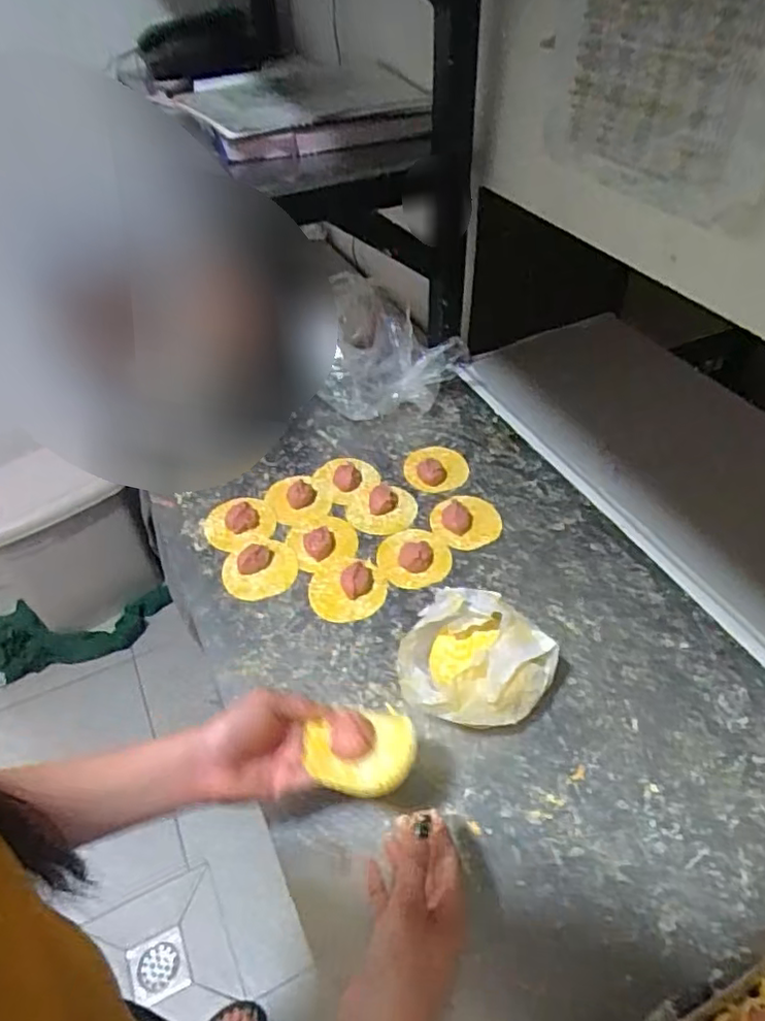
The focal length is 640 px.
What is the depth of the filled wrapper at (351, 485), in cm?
82.3
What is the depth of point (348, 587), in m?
0.689
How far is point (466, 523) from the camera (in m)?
0.757
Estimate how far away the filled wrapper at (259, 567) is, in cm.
71.3
